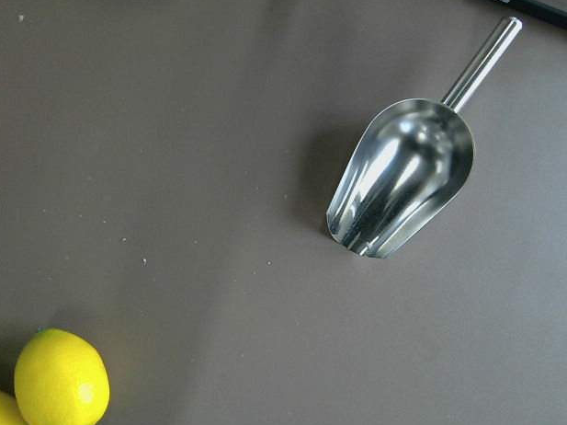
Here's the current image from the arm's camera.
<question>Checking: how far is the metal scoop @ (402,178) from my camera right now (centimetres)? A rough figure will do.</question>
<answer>~38 cm.</answer>
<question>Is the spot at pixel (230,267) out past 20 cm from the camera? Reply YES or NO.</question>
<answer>YES.</answer>
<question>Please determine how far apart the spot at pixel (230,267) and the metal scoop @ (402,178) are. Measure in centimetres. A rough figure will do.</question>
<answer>~18 cm.</answer>
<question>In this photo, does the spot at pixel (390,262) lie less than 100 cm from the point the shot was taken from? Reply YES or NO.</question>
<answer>YES.</answer>
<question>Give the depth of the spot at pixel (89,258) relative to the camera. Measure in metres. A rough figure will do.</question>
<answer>~0.39 m.</answer>
